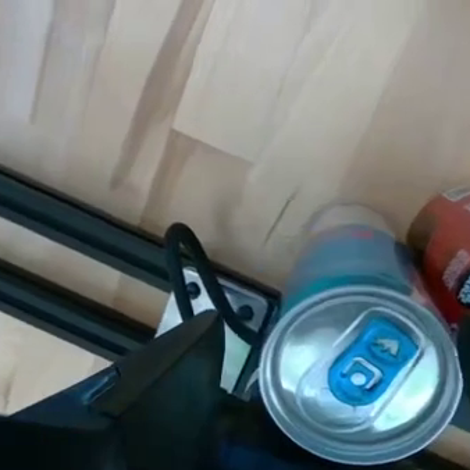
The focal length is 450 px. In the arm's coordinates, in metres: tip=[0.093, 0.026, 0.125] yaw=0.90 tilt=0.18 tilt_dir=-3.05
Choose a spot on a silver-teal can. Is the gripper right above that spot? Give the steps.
Silver-teal can: pixel (359, 363)
Going straight down, the gripper lands at: (329, 323)
Error right in the image ≈ 0.008 m
Error up in the image ≈ -0.012 m
Image right, in the arm's axes = (cos(yaw), sin(yaw)) = (cos(0.90), sin(0.90)) = (0.622, 0.783)
Image up, in the arm's axes = (-sin(yaw), cos(yaw)) = (-0.783, 0.622)
Move = error right * image right + error up * image up = 0.008 * (0.622, 0.783) + (-0.012) * (-0.783, 0.622) = (0.014, -0.001) m
Target = tip + move = (0.093, 0.026) + (0.014, -0.001) = (0.107, 0.025) m
Length of the move = sqrt(0.014^2 + (-0.001)^2) = 0.014 m
Lined up (within 0.02 m)? 0.014 < 0.02, so yes
